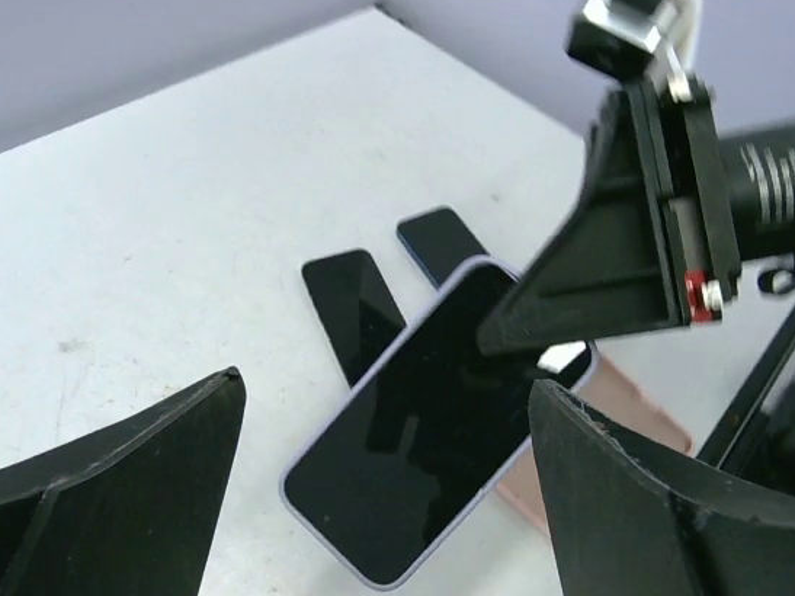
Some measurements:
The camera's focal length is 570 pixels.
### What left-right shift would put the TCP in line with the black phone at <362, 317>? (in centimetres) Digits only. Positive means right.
-3.5

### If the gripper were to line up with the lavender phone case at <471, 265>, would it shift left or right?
right

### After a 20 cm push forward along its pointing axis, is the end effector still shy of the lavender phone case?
nope

